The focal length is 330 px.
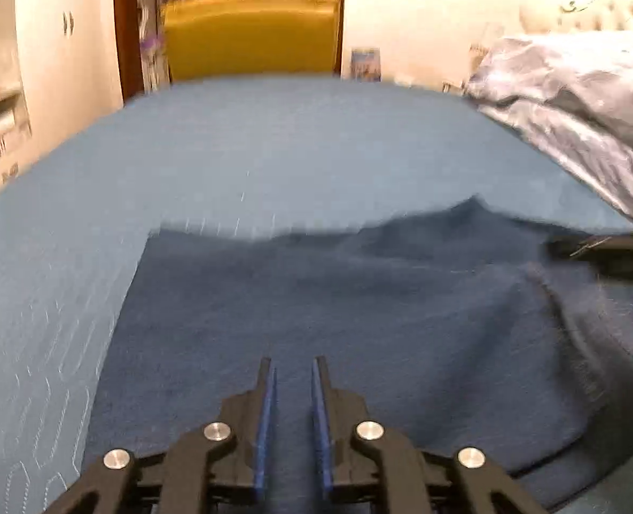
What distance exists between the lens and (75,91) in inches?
57.57

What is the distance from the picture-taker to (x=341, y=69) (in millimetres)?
1936

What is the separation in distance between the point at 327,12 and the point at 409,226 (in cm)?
139.6

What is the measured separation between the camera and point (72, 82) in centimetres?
141.6

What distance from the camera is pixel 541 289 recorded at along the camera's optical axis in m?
0.204

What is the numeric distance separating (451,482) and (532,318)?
16.9 centimetres

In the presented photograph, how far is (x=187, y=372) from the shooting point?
0.479 feet

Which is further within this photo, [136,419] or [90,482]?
[136,419]

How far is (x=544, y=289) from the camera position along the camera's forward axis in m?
0.204

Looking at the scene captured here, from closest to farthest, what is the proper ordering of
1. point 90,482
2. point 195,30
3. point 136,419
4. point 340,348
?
point 90,482, point 136,419, point 340,348, point 195,30

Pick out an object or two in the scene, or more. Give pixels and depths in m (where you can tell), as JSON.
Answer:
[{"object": "rumpled grey blanket", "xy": [591, 112]}, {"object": "light blue quilted bed", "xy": [243, 150]}, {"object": "yellow chair", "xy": [251, 36], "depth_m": 1.212}]

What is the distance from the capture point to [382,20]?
5.633 ft

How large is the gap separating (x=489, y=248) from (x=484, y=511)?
0.244 m

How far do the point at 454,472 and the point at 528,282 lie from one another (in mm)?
196

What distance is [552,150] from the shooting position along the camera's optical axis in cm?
70.8

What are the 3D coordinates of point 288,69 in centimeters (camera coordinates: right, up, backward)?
(-11.7, 90.1, -138.1)

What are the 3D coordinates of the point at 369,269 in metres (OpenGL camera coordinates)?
(0.035, -0.008, -0.215)
